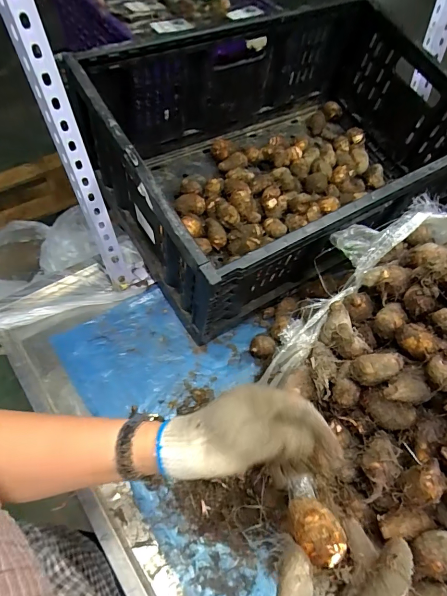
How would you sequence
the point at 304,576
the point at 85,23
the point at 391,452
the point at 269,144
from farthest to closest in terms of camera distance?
the point at 85,23
the point at 269,144
the point at 391,452
the point at 304,576

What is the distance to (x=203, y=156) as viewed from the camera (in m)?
0.84

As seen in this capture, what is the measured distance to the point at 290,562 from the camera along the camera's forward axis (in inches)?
10.13

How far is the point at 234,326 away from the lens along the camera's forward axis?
0.66 meters

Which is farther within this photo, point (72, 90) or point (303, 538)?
point (72, 90)

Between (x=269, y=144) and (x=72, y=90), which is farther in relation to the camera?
(x=269, y=144)

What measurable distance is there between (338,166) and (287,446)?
2.294ft

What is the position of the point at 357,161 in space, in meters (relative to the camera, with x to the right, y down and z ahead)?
(0.290, -0.290, 0.820)

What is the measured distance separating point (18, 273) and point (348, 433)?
3.088 ft

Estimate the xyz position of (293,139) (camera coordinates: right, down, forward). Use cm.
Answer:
(15.8, -34.7, 85.9)

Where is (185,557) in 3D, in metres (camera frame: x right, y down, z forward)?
(-0.047, 0.330, 0.456)

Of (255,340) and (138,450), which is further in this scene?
(255,340)

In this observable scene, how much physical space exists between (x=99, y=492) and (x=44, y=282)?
38.3 centimetres

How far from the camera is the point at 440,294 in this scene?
41.2cm

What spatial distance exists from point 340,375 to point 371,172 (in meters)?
0.56

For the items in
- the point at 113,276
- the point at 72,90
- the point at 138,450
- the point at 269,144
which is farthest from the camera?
the point at 269,144

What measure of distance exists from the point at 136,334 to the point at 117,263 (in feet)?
0.45

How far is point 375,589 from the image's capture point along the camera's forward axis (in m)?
0.24

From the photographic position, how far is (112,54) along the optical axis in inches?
24.39

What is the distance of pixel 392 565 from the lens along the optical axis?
0.24 metres

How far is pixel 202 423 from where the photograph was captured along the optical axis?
0.31 metres

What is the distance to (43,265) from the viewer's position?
95.7 cm

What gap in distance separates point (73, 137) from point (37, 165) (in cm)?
211.4
